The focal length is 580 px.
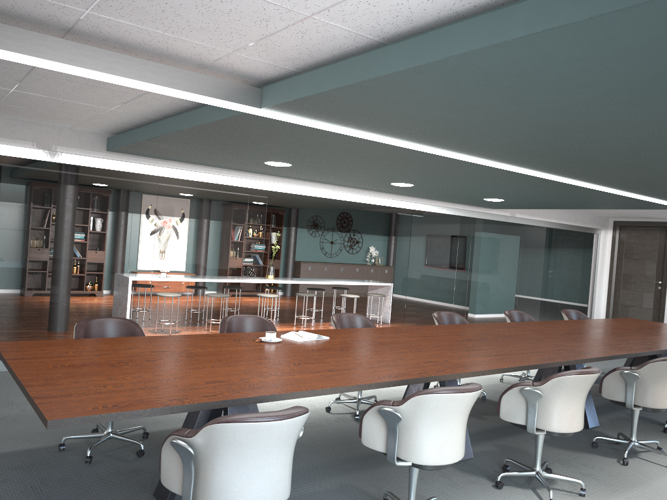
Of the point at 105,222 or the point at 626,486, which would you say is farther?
the point at 105,222

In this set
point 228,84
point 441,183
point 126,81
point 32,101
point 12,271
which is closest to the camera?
point 126,81

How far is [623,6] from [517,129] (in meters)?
1.58

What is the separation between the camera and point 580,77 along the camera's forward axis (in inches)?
83.9

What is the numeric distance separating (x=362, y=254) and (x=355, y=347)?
11486 mm

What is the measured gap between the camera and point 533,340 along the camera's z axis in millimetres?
4477

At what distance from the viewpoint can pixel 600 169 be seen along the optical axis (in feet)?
13.9

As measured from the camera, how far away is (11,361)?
102 inches

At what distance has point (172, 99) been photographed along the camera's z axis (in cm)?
373

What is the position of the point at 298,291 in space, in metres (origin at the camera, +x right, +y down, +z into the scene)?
(-0.83, 0.97, 13.48)

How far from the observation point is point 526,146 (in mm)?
3572

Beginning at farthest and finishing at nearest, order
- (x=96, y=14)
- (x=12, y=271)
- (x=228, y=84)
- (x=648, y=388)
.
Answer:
(x=12, y=271) → (x=648, y=388) → (x=228, y=84) → (x=96, y=14)

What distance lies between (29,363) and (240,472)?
48.9 inches

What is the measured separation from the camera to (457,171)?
4.93m

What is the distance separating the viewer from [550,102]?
251 centimetres

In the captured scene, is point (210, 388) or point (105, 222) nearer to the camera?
point (210, 388)

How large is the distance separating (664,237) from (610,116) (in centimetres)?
879

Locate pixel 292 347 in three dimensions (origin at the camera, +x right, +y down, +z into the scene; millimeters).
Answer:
(-242, 583, 3434)

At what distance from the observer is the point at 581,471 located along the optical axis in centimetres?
372

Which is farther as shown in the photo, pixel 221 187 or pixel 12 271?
pixel 221 187

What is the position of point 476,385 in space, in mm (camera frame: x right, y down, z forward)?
(644, 612, 2603)

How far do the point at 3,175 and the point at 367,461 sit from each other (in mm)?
3891

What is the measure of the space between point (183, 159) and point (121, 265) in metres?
1.20
